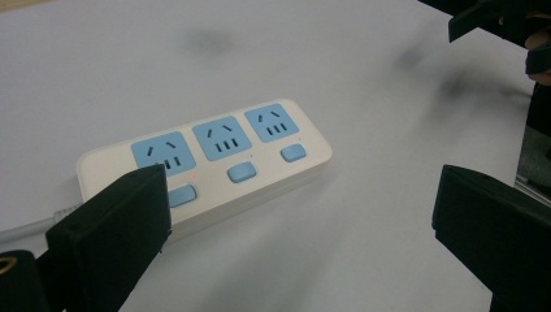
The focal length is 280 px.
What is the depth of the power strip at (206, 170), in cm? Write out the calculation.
Physical size ≈ 7.4 cm
Opposite edges: (193, 122), (220, 220)
Size in pixels = √((220 - 193)² + (220 - 122)²) = 102 px
Depth = focal length · physical size / size in pixels = 280 · 7.4 / 102 = 20.3 cm
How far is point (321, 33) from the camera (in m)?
0.371
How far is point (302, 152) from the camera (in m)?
0.207
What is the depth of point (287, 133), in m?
0.219
